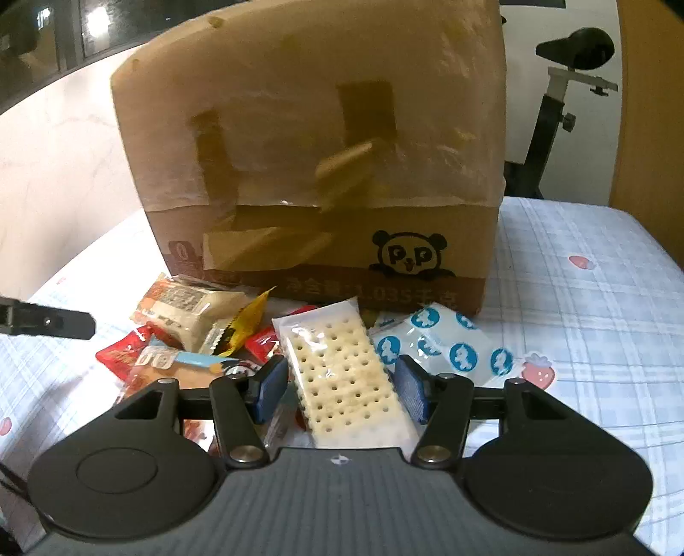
**Need the closer of the box near [321, 170] and the exercise bike near [546, 132] to the camera.**
The box

**the depth at the yellow packet near [243, 324] in mm?**
Approx. 203 mm

**How far does the camera sit from the panda logo near [412, 256] in mm?**
Approx. 200 mm

**Which one's further back, the blue-dotted white packet near [444, 342] or the point at [68, 251]?**
The point at [68, 251]

**Give me the range from the camera to the point at [290, 459]. Measure in mm.**
Approx. 56 mm

**depth of the point at [446, 190]
Measure in mm.**
Approx. 168 mm

**By how much does the camera's distance to the point at [316, 279] exceed its distance to the point at [293, 125] in mm?**
Approx. 67 mm

